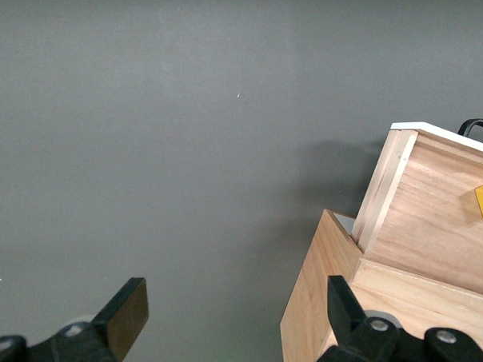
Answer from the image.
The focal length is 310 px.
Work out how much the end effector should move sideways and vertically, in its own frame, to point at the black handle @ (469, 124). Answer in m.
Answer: Right: 0.280 m, up: 0.113 m.
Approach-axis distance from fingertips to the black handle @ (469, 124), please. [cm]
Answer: 24.0 cm.
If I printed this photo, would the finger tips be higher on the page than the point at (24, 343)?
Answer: Yes.
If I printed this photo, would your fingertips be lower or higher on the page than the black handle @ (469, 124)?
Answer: Lower.
